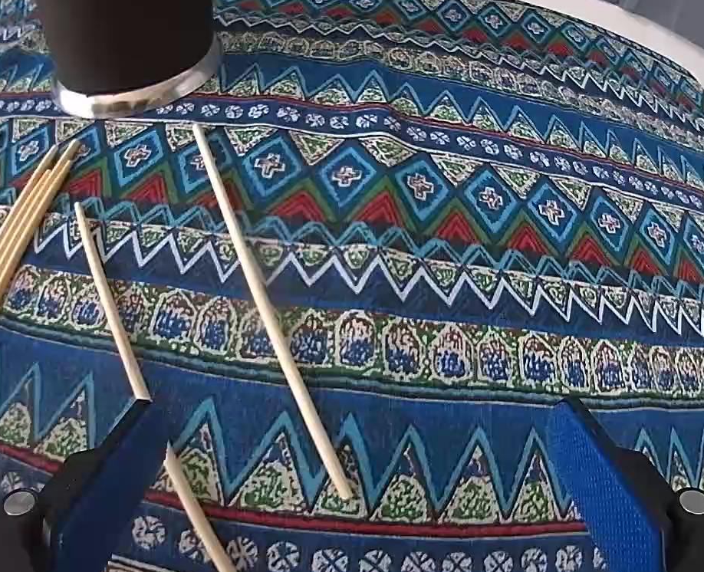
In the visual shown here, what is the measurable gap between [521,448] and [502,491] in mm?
19

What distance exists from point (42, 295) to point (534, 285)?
0.219 meters

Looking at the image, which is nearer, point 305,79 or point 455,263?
point 455,263

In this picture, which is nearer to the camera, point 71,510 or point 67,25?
point 71,510

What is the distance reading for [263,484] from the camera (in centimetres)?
14.7

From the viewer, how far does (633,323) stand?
197mm

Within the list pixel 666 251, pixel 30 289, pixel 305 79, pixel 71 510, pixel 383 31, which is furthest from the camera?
pixel 383 31

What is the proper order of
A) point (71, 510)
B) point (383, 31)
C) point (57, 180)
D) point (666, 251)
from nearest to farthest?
point (71, 510)
point (57, 180)
point (666, 251)
point (383, 31)

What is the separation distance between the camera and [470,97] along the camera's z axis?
28.0 cm

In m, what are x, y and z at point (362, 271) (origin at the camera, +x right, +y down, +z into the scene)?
(0.004, -0.006, 0.195)

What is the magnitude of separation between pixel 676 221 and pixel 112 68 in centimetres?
35.0

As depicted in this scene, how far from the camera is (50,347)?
0.161 m

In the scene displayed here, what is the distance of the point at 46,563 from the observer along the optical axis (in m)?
0.054

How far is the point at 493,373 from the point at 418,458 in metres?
0.047

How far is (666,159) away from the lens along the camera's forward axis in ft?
0.918

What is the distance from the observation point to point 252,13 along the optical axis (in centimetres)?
31.6

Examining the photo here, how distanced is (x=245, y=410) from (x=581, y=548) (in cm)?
13.6

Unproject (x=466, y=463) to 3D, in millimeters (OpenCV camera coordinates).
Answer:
(41, 64, 158)

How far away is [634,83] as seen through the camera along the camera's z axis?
12.83 inches

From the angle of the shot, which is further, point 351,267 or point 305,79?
point 305,79

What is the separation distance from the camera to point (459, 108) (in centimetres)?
27.1

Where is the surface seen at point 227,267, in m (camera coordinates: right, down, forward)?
(-0.052, -0.008, 0.191)

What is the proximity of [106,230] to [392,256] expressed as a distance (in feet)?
0.427
